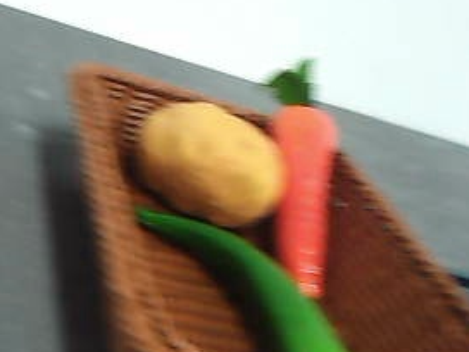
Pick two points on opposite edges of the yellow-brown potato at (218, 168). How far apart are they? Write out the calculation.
True size ≈ 9.3 cm
Edge pixels: (140, 129), (280, 199)
Apparent size = √((280 − 140)² + (199 − 129)²) = 157 px
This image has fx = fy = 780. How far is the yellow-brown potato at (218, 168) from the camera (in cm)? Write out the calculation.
Depth = focal length × true size ÷ apparent size = 780 × 9.3 ÷ 157 = 46.2 cm
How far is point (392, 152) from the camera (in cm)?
78.0
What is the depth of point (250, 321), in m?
0.392
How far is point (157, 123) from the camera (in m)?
0.468
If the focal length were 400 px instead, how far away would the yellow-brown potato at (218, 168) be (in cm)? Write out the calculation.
Depth = focal length × true size ÷ apparent size = 400 × 9.3 ÷ 157 = 23.7 cm
